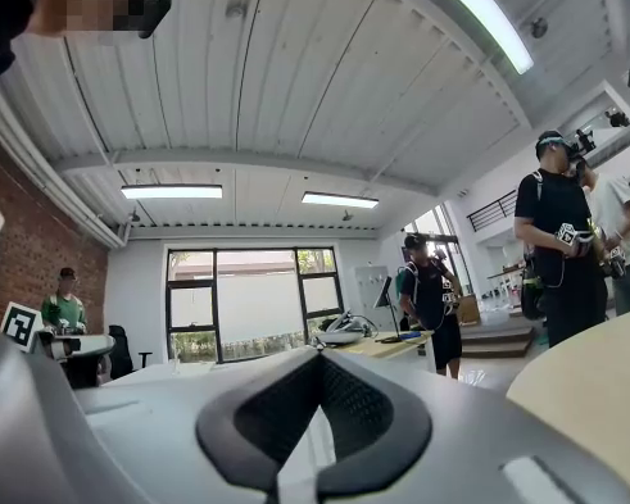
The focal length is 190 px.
Q: Depth of the surface at (245, 89) from the viewer? Round it.
A: 1.3 m
Q: From the camera, how far is the surface at (347, 95)? Round it.
A: 1.5 m
Q: Say which is more distant from the camera: the surface at (377, 321) or the surface at (485, 369).
A: The surface at (377, 321)
Q: Tell me the distance from the viewpoint to the surface at (408, 149). Round it.
A: 2.2 m
Q: How far apart are the surface at (212, 313) and the surface at (485, 369) in real space, point to point? Round it.
A: 4.2 m
Q: So how far is the surface at (289, 178) from the surface at (347, 95)? Round it.
A: 1.3 m
Q: What's the camera's distance to the surface at (289, 178)? Round it.
A: 2.5 m
Q: Measure the straight-line distance from the surface at (377, 321) to the surface at (245, 89). Round it.
A: 3.9 m
